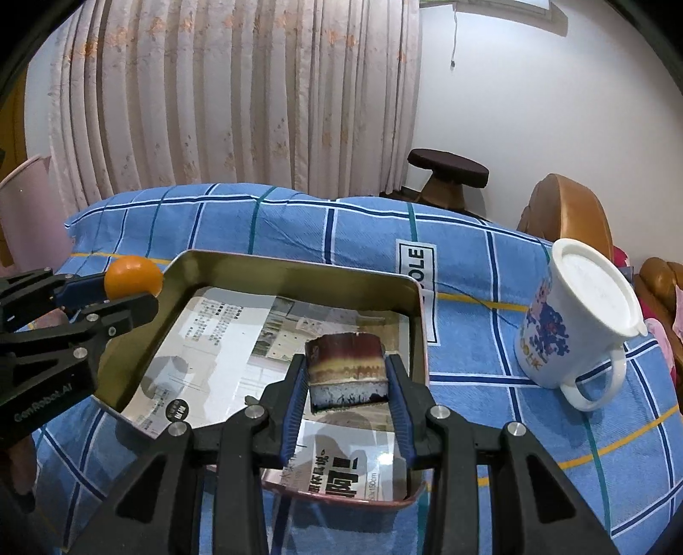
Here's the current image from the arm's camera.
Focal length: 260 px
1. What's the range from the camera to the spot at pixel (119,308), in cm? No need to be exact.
10 cm.
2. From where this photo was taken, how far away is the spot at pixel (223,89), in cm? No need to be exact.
77 cm.
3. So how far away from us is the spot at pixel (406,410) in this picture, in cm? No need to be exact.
8 cm.
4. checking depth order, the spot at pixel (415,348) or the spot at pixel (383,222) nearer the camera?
The spot at pixel (415,348).
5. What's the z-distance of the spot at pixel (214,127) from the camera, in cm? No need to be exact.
87 cm.
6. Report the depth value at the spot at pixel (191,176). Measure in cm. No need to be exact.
91 cm.
